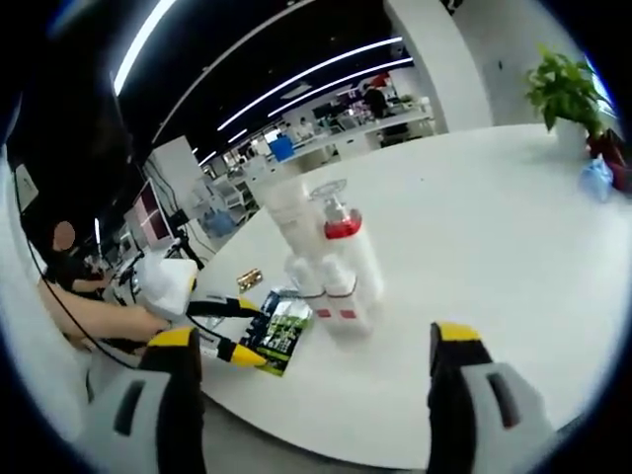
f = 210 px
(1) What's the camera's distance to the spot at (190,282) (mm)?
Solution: 210 millimeters
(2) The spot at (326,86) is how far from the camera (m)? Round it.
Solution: 4.64 meters
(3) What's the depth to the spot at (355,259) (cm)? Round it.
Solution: 21 centimeters
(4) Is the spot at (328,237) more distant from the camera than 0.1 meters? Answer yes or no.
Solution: Yes
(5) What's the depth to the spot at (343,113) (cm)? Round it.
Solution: 435 centimeters
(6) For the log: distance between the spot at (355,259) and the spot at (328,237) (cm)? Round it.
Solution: 4 centimeters
